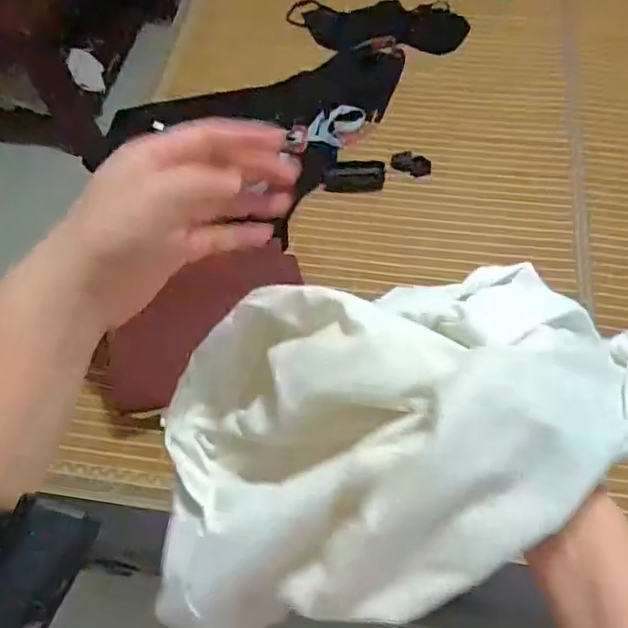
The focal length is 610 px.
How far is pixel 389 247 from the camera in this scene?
1083mm

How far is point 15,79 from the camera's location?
1.694 meters

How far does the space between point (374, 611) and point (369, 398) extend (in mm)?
114

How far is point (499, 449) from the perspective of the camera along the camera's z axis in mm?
301

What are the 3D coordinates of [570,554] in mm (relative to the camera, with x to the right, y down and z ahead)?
(146, 136, 334)

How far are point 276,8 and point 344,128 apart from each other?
41.7 cm

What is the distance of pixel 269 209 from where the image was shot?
38.5cm

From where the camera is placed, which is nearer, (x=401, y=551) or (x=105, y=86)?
(x=401, y=551)

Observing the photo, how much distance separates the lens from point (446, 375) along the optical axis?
0.994 ft

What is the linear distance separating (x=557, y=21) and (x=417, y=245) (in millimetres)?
637

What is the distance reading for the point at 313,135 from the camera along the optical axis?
1.134 metres

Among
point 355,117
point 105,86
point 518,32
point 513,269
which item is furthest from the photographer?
point 105,86

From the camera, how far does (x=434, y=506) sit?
0.307 meters

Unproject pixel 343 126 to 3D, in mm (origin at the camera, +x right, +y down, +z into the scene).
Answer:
(56, -348, 1153)

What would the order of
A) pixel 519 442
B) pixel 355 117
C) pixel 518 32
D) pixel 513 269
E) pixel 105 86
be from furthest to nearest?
pixel 105 86
pixel 518 32
pixel 355 117
pixel 513 269
pixel 519 442

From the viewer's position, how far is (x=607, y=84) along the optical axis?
4.060 ft

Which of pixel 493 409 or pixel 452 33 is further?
pixel 452 33

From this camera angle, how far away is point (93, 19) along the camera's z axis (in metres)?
1.697

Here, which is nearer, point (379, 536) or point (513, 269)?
point (379, 536)

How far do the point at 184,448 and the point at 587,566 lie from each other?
257 mm

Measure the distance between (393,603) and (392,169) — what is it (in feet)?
2.941

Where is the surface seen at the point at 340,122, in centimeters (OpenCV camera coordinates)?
(5.1, -35.7, 115.7)

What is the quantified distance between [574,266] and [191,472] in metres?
0.760
